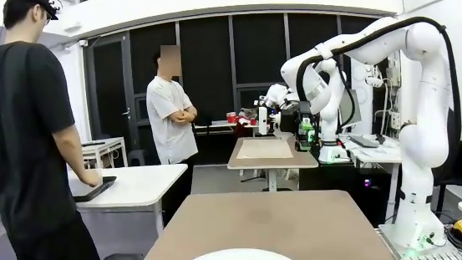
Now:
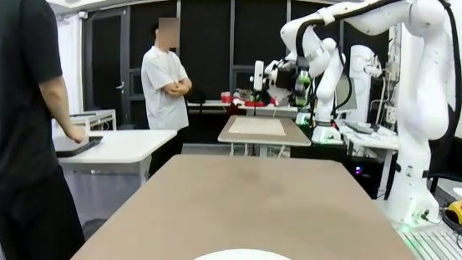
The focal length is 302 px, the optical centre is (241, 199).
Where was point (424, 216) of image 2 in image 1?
[430, 240]
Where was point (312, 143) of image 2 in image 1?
[319, 164]
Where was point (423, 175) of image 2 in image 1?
[427, 201]
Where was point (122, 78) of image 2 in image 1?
[127, 104]
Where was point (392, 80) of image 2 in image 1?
[394, 86]
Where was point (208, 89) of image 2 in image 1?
[213, 108]
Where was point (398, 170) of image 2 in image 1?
[403, 197]
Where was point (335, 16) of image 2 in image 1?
[333, 51]
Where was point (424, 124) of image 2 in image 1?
[426, 153]
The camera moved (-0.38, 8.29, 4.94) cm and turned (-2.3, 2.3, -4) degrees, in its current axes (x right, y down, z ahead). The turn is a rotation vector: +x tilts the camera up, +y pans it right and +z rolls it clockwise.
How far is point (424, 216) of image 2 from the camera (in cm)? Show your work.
Match in image 1: (430, 240)
Lens distortion: too large to triangulate
Depth: about 82.7 cm
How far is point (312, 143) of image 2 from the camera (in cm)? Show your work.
Match in image 1: (319, 164)
Lens distortion: small
With the camera's turn undone = (319, 164) rotated by (2.3, -2.3, 4) degrees = (309, 157)
Parallax in y = 157 - 143 = 14 px
Pixels from centre = 157 - 199 = -42 px
Depth = (focal length * move down - pixels from centre * move ahead) / parallax = (302 * 8.29 - (-42) * 4.94) / 14 = (2503.58 - (-207.48)) / 14 = 2711.06 / 14 = 193.6 cm
